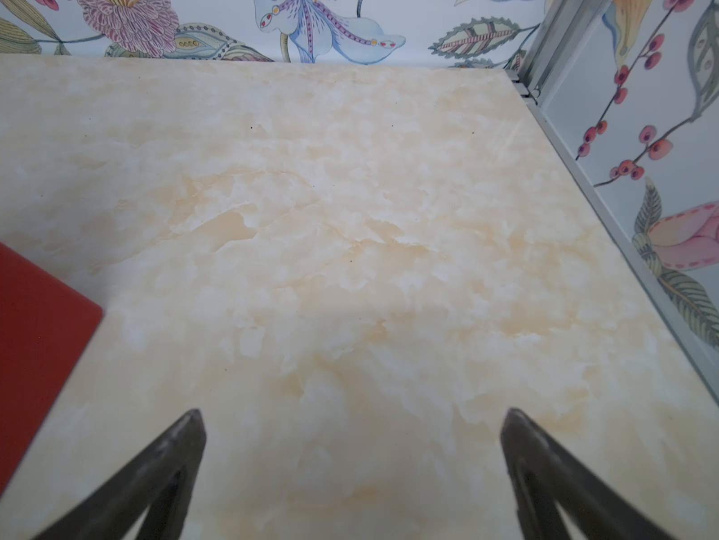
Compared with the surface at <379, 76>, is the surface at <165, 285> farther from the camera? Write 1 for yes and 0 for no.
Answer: 0
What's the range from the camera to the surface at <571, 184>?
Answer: Its depth is about 0.264 m.
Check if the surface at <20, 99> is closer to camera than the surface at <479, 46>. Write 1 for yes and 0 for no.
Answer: 1
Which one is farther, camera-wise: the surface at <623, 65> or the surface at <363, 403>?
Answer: I'd go with the surface at <623, 65>.
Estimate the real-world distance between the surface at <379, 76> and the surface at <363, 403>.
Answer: approx 0.311 m
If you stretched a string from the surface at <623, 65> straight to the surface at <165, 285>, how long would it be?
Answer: I get 0.443 m.
